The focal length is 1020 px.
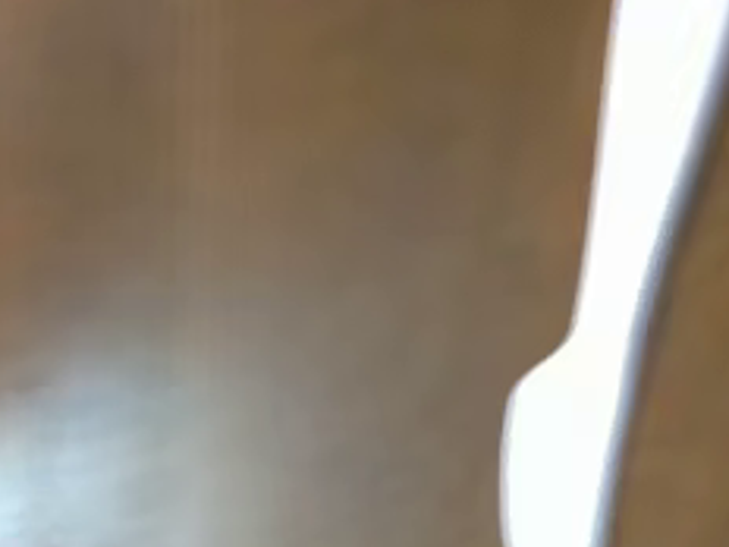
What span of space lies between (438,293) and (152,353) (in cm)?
6.9

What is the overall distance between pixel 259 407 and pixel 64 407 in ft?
0.158

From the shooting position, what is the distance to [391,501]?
0.241m

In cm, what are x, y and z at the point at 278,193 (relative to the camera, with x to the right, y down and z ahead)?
(-1.7, -1.6, 21.8)

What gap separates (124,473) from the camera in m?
0.253

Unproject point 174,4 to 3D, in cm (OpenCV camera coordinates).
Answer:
(-3.6, -5.2, 20.8)

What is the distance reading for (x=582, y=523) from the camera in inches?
9.14

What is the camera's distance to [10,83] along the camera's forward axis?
8.73 inches

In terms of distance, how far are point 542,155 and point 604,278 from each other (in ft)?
0.095

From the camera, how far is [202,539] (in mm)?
256

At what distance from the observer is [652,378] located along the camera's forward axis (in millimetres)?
216

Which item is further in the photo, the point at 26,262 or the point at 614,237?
the point at 26,262

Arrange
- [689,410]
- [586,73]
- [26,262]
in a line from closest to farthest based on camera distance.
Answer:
[586,73] < [689,410] < [26,262]

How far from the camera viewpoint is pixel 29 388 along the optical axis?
25.0 cm

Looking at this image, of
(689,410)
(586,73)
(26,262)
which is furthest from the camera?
(26,262)

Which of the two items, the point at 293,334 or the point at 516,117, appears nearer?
the point at 516,117

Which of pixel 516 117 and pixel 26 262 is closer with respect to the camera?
pixel 516 117

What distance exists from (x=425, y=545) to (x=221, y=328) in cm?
7.1

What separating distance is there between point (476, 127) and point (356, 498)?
0.094 meters

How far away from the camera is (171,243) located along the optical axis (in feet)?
0.748

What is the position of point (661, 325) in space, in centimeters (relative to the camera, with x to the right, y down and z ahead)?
(6.3, 1.1, 21.0)

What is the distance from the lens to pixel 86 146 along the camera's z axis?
22.4cm

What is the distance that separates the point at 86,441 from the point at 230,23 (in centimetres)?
10.8
